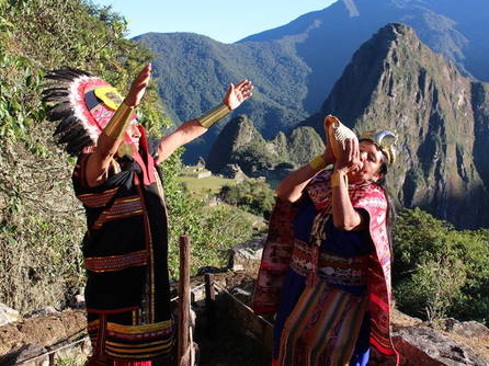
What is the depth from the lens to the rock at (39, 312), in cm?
462.9
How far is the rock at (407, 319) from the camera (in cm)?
460.5
